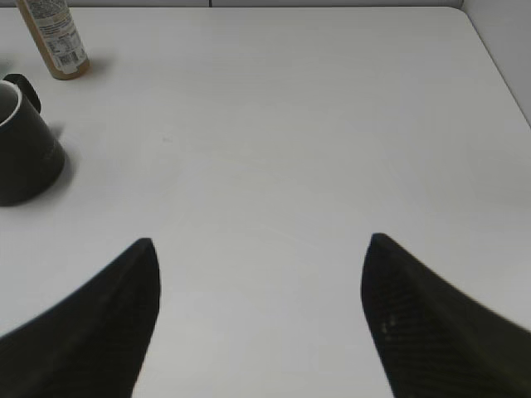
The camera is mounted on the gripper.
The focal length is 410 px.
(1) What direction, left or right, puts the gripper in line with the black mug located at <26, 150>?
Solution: My answer: left.
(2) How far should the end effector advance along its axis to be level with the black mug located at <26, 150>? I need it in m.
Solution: 0.253 meters forward.
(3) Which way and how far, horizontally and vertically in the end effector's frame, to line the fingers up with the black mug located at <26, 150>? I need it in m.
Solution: You'd move 0.208 meters left and 0.052 meters down.
